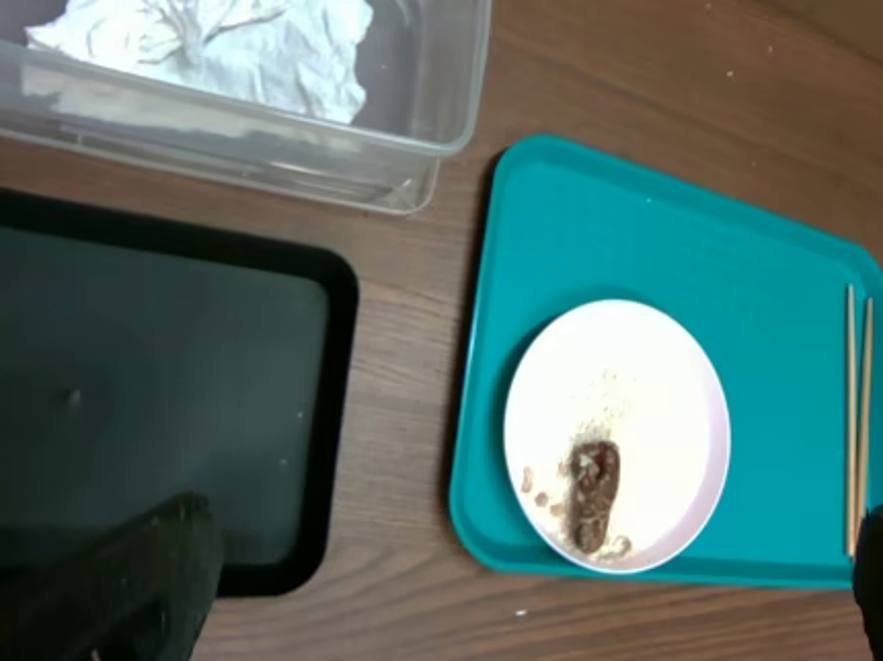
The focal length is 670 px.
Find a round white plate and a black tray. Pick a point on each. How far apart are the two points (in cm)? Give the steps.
Round white plate: pixel (612, 370), depth ≈ 48.3 cm
Black tray: pixel (116, 345), depth ≈ 35.6 cm
Difference across the image ≈ 28.2 cm
Depth difference = 48.3 − 35.6 = 12.7 cm
Total distance = √(difference across the image² + depth difference²) = √(28.2² + 12.7²) = 30.9 cm
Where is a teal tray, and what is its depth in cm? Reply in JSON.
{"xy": [604, 230], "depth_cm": 51.3}
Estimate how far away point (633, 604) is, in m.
0.47
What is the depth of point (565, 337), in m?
0.47
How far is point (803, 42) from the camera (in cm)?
67.2
